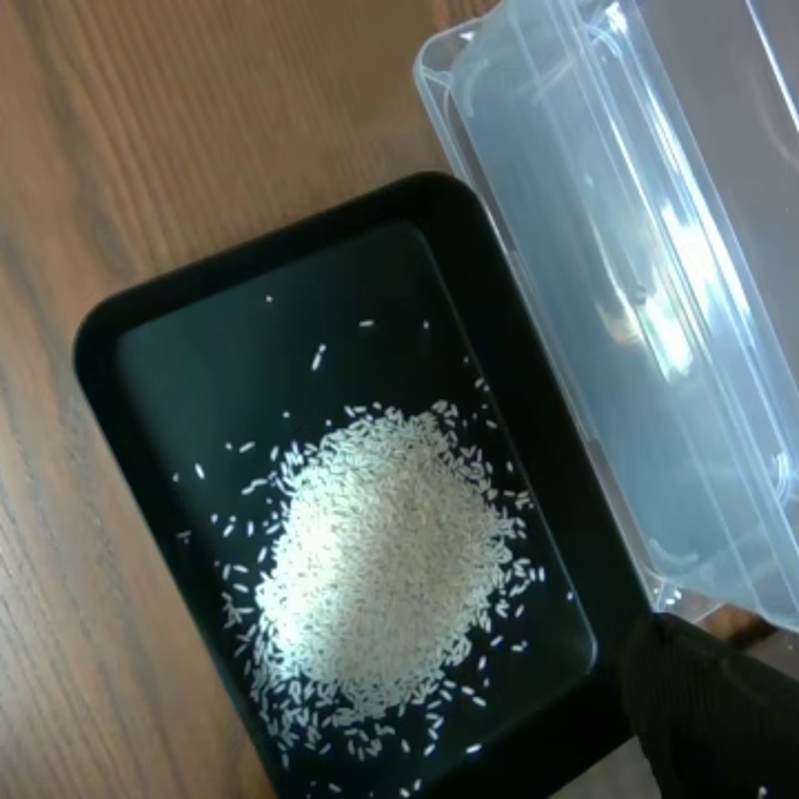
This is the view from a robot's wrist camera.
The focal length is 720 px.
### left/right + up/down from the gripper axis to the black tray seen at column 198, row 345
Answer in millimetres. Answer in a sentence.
The in-plane displacement from the gripper axis to the black tray seen at column 198, row 345 amounts to 42 millimetres left and 43 millimetres down.

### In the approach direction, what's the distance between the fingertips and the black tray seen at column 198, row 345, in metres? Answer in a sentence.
The black tray seen at column 198, row 345 lies ahead of the gripper tips, along the gripper axis, by 0.220 metres.

